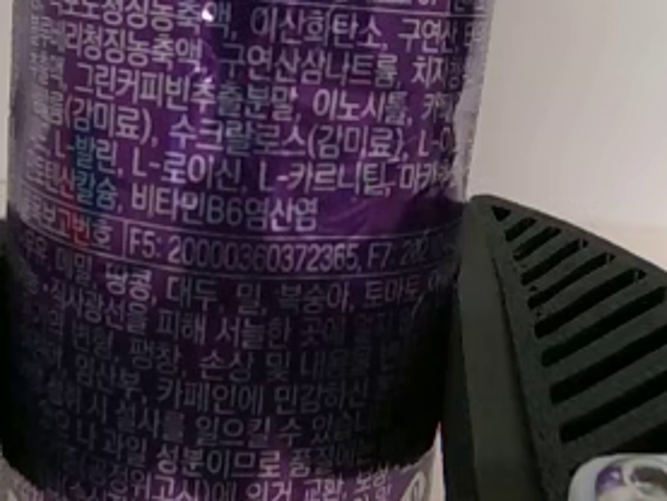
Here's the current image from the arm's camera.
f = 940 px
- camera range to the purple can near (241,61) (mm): 86
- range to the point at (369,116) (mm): 91
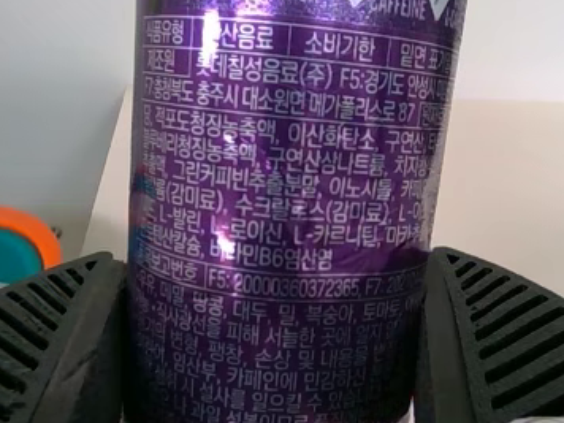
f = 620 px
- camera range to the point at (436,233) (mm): 358
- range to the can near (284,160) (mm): 90
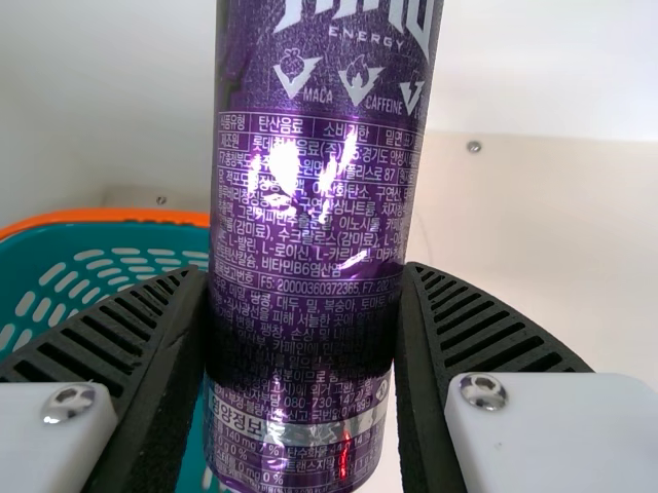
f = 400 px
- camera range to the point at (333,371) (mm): 98
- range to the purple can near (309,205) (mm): 90
